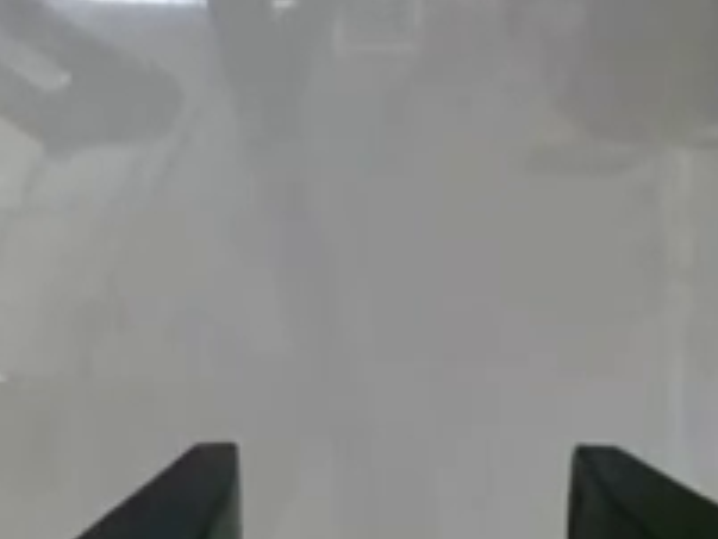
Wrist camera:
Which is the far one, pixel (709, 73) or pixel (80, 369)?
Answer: pixel (709, 73)
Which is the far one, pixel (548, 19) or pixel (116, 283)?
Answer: pixel (548, 19)
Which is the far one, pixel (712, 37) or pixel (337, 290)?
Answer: pixel (712, 37)
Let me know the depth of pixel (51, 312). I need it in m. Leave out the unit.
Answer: 0.303
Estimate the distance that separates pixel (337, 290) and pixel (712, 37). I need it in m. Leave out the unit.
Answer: 0.144
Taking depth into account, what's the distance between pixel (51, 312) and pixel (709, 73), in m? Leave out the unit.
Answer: 0.193
